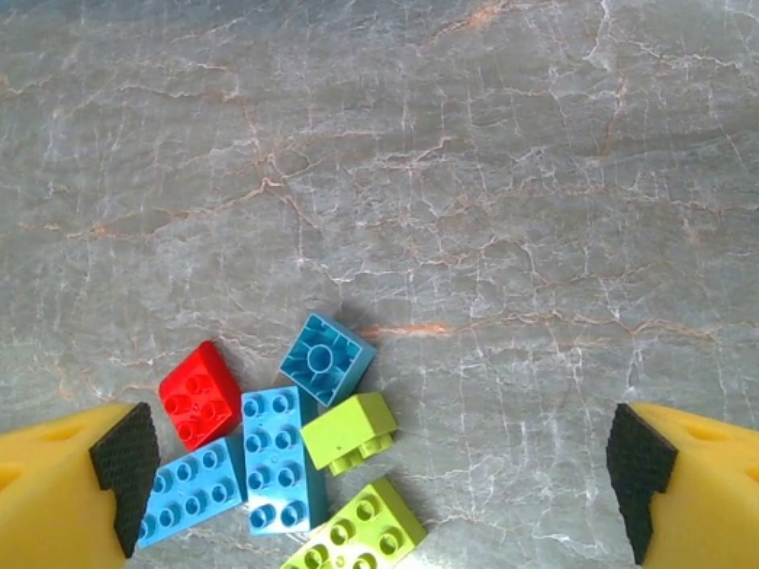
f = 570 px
<question>camera image wise should i go up or down to be aiming at the lime green lego at (351, 431)</question>
<answer>Down.</answer>
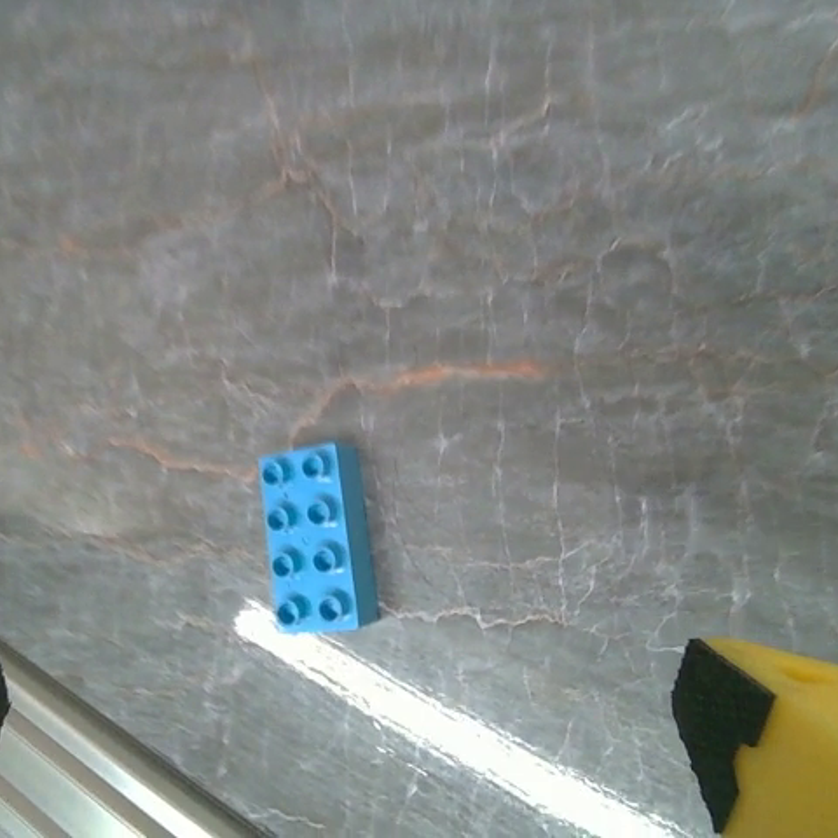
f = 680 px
<question>camera image wise should i go up or down to be aiming at the metal rail</question>
<answer>Down.</answer>
